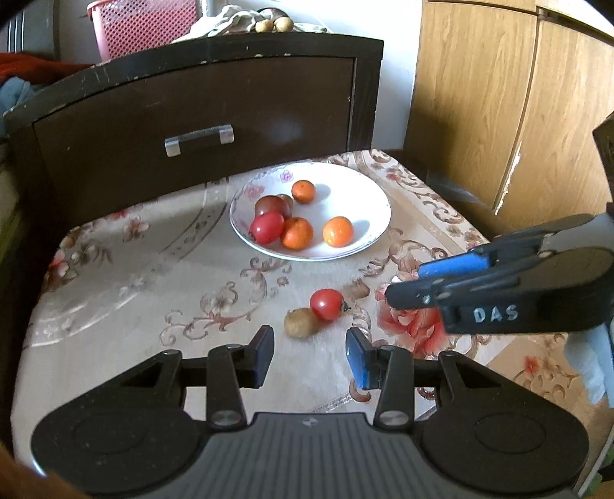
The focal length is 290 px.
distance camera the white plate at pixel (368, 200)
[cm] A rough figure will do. 34
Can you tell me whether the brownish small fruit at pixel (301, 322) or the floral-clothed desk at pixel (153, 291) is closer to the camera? brownish small fruit
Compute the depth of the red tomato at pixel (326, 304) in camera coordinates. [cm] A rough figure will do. 24
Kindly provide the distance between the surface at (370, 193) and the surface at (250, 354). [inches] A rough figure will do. 11
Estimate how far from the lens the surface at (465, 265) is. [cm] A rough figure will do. 18
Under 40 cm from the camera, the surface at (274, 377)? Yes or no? yes
